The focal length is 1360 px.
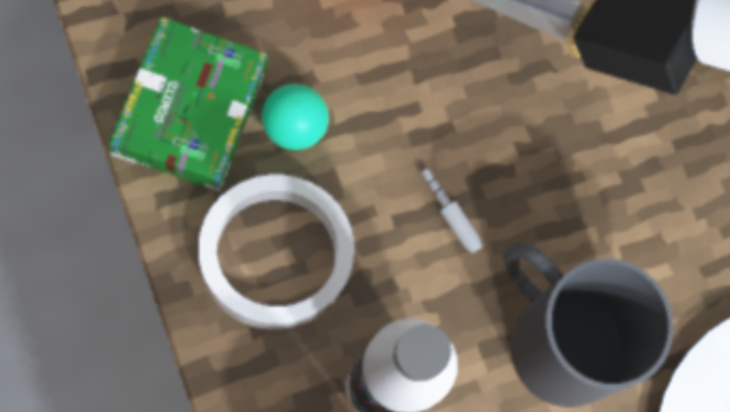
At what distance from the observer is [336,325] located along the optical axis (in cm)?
89.4

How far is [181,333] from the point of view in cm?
88.2

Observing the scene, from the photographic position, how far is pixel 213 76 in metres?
0.90

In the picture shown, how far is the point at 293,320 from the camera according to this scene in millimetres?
867

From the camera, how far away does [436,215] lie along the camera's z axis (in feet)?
3.02

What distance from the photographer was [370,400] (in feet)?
2.64

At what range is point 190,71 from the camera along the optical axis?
2.940 ft
